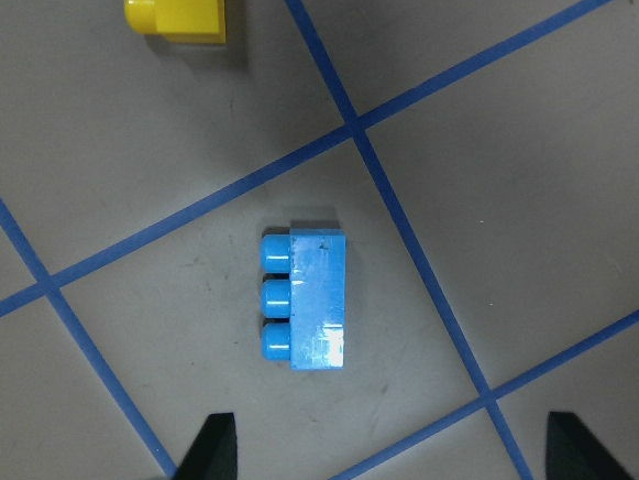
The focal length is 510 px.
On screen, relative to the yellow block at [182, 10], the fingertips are lower.
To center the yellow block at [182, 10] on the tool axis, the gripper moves 11.8 cm left and 17.7 cm up.
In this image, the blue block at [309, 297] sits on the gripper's left.
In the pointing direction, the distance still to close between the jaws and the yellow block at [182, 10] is 16.7 cm.
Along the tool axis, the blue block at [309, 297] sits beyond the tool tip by 18.4 cm.
